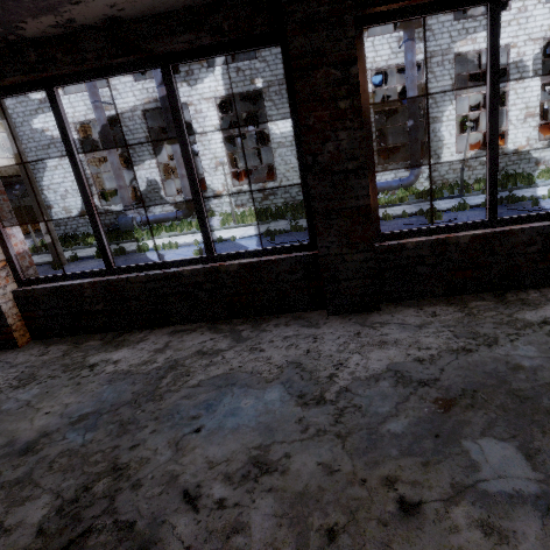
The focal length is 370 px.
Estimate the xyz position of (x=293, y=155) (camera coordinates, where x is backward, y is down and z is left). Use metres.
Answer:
(-22.60, -7.13, -1.21)

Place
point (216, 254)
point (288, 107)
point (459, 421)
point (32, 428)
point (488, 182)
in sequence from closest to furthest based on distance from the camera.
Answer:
point (459, 421), point (32, 428), point (488, 182), point (216, 254), point (288, 107)

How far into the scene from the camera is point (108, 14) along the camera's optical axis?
3635mm

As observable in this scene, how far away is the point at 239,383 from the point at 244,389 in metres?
0.11

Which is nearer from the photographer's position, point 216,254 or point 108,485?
point 108,485

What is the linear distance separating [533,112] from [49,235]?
25.1 metres

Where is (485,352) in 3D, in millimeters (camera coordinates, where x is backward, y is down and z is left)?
(-2912, 645, -1749)

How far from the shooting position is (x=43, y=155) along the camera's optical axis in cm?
2527

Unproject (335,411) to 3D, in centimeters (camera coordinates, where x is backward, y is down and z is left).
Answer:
(-260, 98, -44)

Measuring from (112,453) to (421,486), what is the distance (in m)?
2.06

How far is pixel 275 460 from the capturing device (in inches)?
90.0

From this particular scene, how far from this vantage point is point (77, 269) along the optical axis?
16.0 metres

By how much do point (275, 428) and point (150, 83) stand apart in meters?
24.6

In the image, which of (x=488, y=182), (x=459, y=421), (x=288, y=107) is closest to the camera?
(x=459, y=421)

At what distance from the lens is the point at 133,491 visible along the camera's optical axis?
2.30 metres

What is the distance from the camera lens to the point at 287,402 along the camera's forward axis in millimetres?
2819

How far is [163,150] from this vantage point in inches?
1472

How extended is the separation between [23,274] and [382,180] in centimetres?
2043

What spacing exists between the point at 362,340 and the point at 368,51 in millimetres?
21500

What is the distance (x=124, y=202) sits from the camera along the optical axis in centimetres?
2398

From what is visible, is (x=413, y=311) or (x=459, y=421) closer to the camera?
(x=459, y=421)

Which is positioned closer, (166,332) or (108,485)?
(108,485)

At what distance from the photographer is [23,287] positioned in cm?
508
